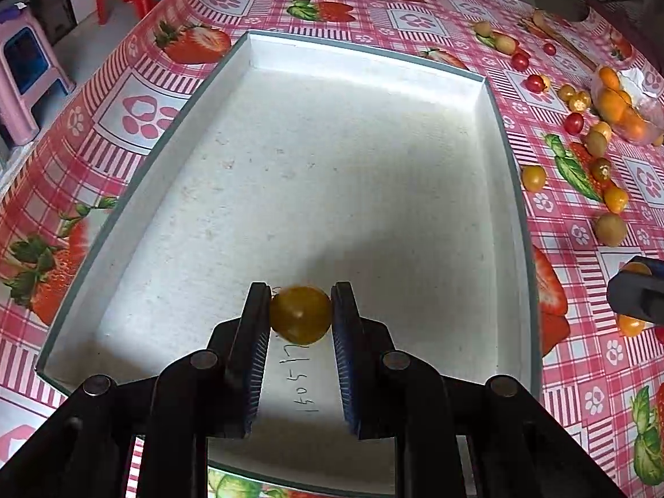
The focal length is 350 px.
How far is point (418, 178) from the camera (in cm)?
22.5
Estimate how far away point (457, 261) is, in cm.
18.6
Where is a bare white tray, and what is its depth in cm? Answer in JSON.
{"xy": [504, 157], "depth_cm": 20.4}
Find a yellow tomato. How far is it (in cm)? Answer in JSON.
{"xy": [301, 313], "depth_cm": 11.2}
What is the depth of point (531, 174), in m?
0.22
